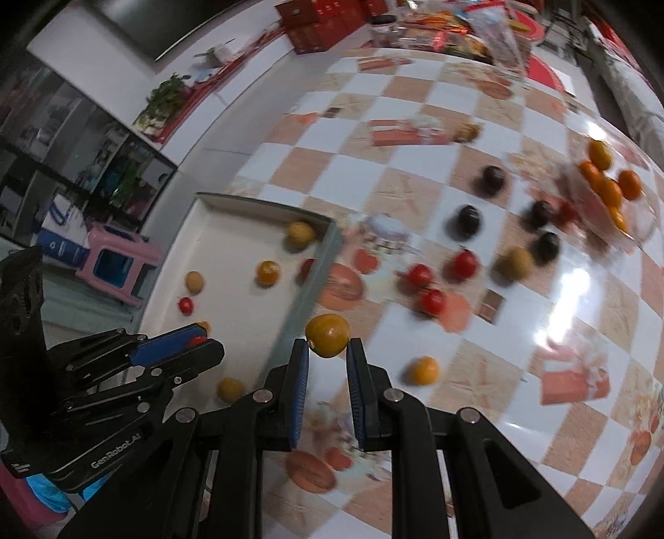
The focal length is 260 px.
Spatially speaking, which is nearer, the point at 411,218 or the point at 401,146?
the point at 411,218

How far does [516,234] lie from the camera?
0.180m

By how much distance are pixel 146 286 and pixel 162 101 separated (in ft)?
4.027

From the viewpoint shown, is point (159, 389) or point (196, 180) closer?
point (159, 389)

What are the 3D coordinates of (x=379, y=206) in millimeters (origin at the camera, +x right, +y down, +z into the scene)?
(52, -74, 234)

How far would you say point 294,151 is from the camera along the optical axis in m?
0.296

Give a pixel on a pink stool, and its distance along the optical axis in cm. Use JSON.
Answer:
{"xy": [120, 261], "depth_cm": 114.6}

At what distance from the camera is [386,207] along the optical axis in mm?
231

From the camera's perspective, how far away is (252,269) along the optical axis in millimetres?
259

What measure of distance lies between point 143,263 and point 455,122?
1499 millimetres

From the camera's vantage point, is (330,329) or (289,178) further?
(289,178)

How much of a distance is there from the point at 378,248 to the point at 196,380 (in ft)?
0.780

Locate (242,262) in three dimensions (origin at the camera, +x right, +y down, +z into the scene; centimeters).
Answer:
(-9.1, -2.3, 26.6)

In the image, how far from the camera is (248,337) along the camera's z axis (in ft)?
0.777

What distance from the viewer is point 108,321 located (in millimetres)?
1024

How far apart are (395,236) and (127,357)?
237 millimetres

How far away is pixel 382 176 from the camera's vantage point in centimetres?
24.1

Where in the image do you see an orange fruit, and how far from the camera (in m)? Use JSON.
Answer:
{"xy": [423, 370], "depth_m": 0.166}

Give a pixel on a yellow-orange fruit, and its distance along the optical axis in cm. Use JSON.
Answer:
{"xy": [327, 329], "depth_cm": 11.6}

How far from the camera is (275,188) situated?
0.941 ft
